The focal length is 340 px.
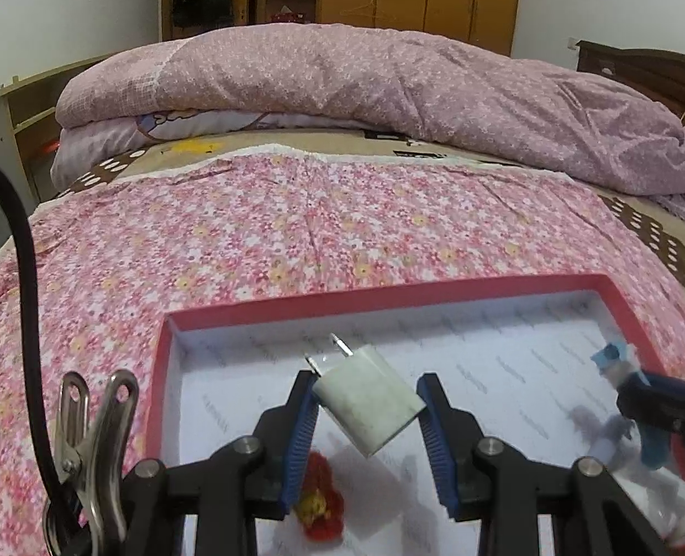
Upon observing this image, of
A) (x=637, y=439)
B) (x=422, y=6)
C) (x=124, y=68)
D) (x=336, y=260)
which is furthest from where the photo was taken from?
(x=422, y=6)

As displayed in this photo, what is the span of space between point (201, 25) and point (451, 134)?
2875mm

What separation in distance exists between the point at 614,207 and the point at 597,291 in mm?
390

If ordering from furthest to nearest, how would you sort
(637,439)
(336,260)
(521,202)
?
(521,202) > (336,260) > (637,439)

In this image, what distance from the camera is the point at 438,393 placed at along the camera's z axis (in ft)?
0.33

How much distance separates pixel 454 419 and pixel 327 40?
65.8cm

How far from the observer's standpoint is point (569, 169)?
494mm

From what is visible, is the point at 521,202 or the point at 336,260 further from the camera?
the point at 521,202

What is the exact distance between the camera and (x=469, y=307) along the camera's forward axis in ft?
0.61

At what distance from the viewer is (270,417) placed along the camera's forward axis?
9.1cm

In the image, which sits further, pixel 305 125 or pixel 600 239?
pixel 305 125

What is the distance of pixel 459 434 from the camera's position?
8.0 cm

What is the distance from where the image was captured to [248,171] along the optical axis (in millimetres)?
338

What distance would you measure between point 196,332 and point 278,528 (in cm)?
10.1

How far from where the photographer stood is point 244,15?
2.10m

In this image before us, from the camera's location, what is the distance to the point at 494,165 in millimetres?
450

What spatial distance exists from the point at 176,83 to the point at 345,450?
0.61 metres

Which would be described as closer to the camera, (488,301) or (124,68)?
(488,301)

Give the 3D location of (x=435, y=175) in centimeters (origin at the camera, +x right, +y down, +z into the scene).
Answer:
(11.1, -12.6, 38.7)

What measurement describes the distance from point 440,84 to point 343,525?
641 millimetres

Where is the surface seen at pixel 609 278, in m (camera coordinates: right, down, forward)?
(0.185, -0.003, 0.183)

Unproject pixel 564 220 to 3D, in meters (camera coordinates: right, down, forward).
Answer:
(0.272, -0.076, 0.350)

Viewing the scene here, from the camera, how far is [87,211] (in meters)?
0.30
